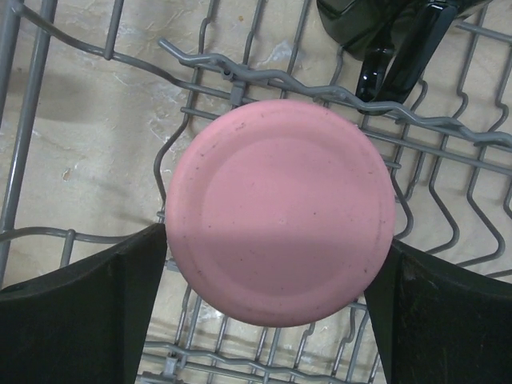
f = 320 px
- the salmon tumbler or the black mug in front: salmon tumbler
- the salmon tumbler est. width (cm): 7.1
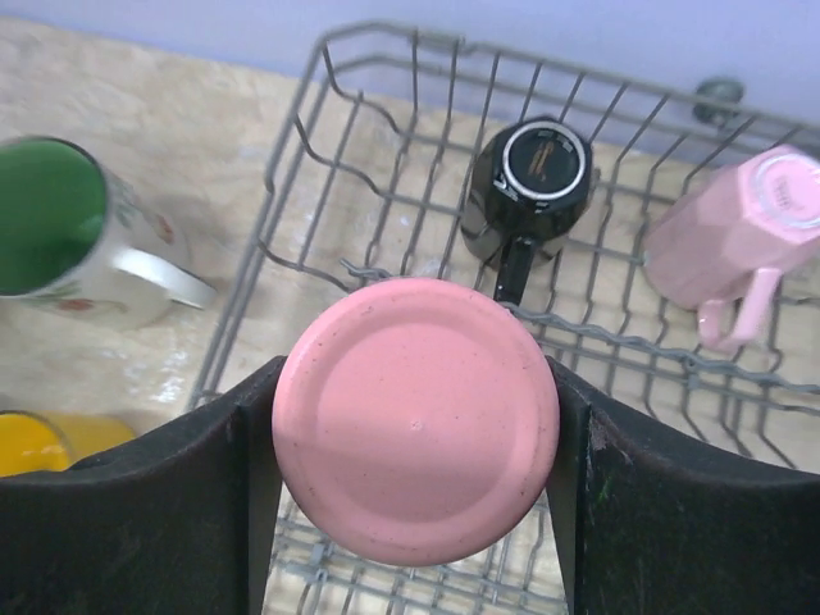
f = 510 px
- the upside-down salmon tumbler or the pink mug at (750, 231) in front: upside-down salmon tumbler
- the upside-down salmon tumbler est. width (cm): 6.1
